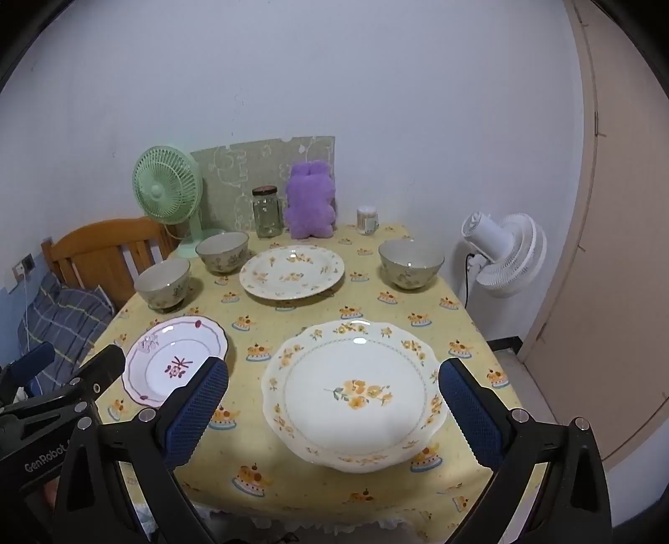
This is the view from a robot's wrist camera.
If the white fan were moved slightly leftward in the frame, would it get farther from the dark lid in the image?
Answer:
no
Seen from the camera, which direction should I sweep my arm to get from the purple plush toy over to the white fan: left or right?
Answer:
right
